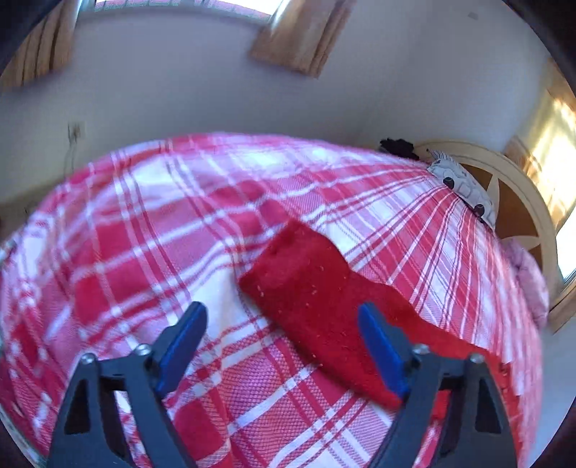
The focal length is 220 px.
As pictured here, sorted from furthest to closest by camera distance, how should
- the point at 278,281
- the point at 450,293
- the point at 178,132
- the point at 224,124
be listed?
the point at 224,124 → the point at 178,132 → the point at 450,293 → the point at 278,281

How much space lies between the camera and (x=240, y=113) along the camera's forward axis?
1.020 meters

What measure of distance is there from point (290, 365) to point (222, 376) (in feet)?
0.169

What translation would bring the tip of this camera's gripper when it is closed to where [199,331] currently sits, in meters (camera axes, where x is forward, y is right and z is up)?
(-0.033, -0.040, -0.007)

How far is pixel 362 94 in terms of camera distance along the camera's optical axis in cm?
129.3

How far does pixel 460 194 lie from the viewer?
0.920 meters

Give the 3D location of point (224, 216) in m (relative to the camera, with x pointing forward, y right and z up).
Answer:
(0.207, -0.055, 0.029)

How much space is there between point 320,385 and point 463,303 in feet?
1.126

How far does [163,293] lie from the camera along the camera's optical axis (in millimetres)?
144

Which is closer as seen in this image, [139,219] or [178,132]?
[139,219]

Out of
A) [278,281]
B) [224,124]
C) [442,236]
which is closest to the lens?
[278,281]

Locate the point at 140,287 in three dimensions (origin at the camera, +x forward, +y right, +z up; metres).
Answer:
(0.139, -0.106, -0.031)

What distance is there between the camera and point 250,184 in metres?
0.255

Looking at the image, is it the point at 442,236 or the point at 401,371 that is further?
the point at 442,236

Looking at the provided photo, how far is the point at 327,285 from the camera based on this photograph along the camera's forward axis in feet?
0.619

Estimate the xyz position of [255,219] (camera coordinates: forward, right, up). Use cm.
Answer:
(22.1, -2.6, 2.6)

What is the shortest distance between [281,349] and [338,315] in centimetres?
6.1

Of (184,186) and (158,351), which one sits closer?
(158,351)

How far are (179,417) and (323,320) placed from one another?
132 mm

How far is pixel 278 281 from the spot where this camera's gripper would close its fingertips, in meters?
0.037

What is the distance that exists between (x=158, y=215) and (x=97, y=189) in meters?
0.087

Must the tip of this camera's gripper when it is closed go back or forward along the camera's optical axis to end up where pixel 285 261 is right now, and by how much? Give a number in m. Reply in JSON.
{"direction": "forward", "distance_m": 0.053}

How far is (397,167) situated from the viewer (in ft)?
2.039

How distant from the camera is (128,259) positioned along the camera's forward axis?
0.478 ft

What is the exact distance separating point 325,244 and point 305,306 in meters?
0.065

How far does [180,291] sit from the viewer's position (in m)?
0.150

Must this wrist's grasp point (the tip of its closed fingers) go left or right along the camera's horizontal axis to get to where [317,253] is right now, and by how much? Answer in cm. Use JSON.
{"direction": "right", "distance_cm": 3.2}
